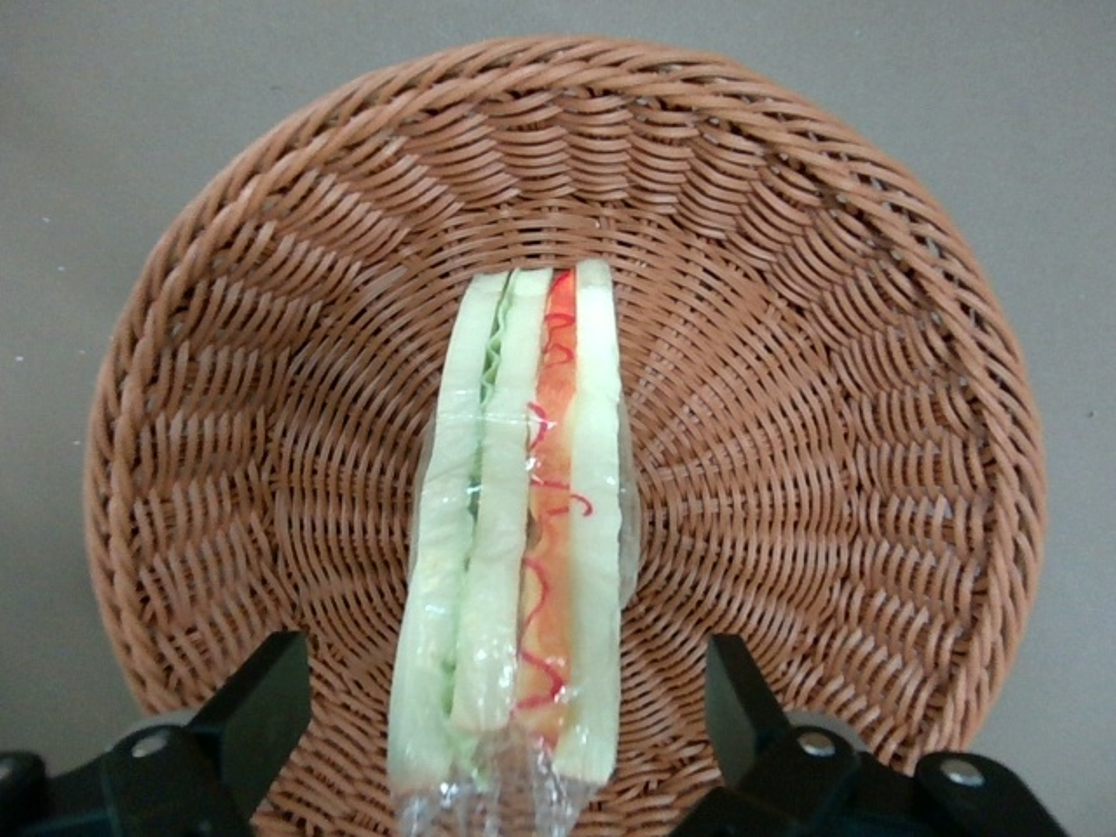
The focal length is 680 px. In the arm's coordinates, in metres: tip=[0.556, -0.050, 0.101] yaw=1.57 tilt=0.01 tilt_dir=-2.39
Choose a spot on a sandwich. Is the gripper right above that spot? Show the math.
Sandwich: at (523, 558)
Going straight down, the gripper lands at: (512, 644)
Gap right in the image ~ 0.004 m
Gap up in the image ~ 0.023 m
Image right, in the arm's axes = (cos(yaw), sin(yaw)) = (cos(1.57), sin(1.57)) = (0.001, 1.000)
Image up, in the arm's axes = (-sin(yaw), cos(yaw)) = (-1.000, 0.001)
Move = gap right * image right + gap up * image up = 0.004 * (0.001, 1.000) + 0.023 * (-1.000, 0.001) = (-0.023, 0.004) m
New position = tip + move = (0.556, -0.050) + (-0.023, 0.004) = (0.533, -0.046) m
Distance to move = sqrt((-0.023)**2 + 0.004**2) = 0.023 m
Lined up (within 0.02 m)? 0.023 >= 0.02, so no
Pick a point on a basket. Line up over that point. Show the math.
Basket: at (836, 349)
Going straight down, the gripper lands at: (512, 644)
Gap right in the image ~ 0.108 m
Gap up in the image ~ 0.066 m
Image right, in the arm's axes = (cos(yaw), sin(yaw)) = (cos(1.57), sin(1.57)) = (0.001, 1.000)
Image up, in the arm's axes = (-sin(yaw), cos(yaw)) = (-1.000, 0.001)
Move = gap right * image right + gap up * image up = 0.108 * (0.001, 1.000) + 0.066 * (-1.000, 0.001) = (-0.066, 0.108) m
New position = tip + move = (0.556, -0.050) + (-0.066, 0.108) = (0.490, 0.058) m
Distance to move = sqrt((-0.066)**2 + 0.108**2) = 0.127 m
Lined up to begin with (within 0.02 m)? 0.127 >= 0.02, so no
